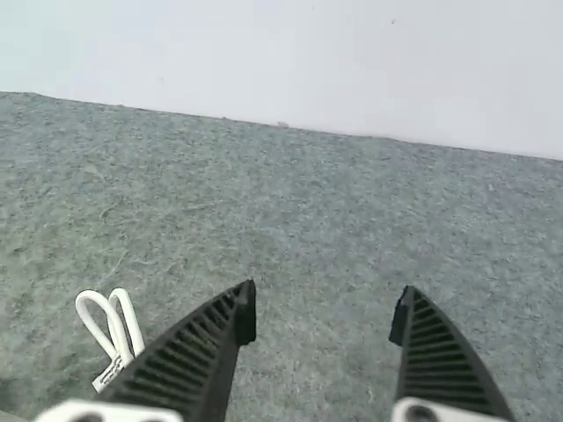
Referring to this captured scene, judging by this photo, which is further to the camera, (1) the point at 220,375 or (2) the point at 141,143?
(2) the point at 141,143

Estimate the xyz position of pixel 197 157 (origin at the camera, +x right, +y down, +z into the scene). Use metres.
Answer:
(-0.102, -0.060, 0.442)

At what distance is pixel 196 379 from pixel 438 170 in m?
0.394

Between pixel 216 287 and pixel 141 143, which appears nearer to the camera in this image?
pixel 216 287

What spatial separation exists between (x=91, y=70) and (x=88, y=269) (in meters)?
0.279

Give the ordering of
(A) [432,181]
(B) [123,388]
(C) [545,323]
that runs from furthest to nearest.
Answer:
(A) [432,181], (C) [545,323], (B) [123,388]

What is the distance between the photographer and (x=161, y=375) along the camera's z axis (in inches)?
3.69

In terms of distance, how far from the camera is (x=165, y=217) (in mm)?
379

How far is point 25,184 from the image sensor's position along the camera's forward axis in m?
0.409

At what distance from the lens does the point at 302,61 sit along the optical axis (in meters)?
0.439

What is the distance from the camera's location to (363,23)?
0.398 meters

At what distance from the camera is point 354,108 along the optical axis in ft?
1.551

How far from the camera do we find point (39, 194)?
0.399 metres

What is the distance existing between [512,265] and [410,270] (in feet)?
0.308

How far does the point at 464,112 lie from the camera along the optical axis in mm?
447

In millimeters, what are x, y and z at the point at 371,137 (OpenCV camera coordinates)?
(98, -88, 473)

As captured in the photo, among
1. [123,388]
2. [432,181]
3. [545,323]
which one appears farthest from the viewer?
[432,181]

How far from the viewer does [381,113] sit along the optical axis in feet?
1.549

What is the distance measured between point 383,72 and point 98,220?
32.9 cm

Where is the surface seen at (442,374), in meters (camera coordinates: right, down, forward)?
(0.031, 0.033, 0.081)

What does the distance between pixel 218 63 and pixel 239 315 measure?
39.7cm

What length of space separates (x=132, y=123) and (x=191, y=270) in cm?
23.6

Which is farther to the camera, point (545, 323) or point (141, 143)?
point (141, 143)
